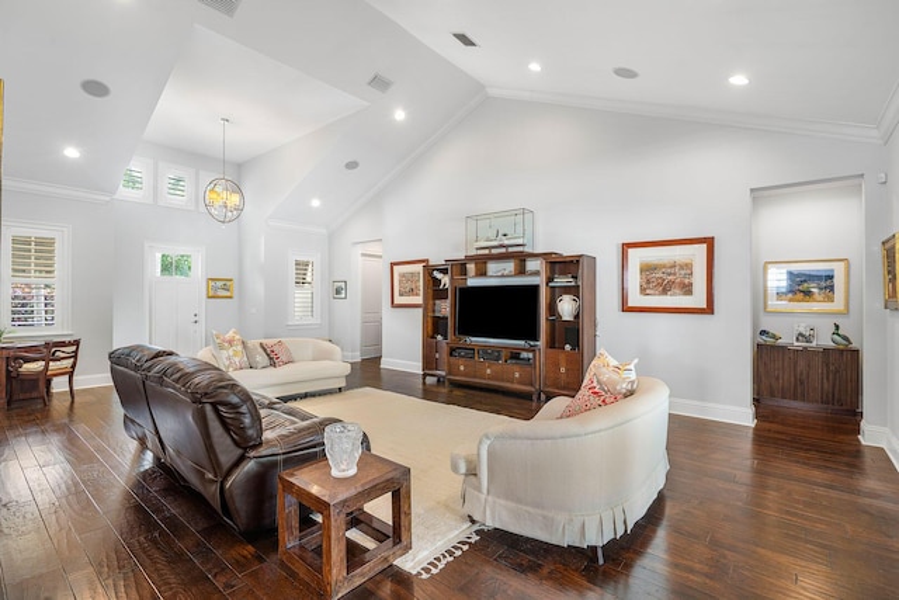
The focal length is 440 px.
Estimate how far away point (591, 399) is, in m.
2.717
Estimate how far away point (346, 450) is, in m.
2.090
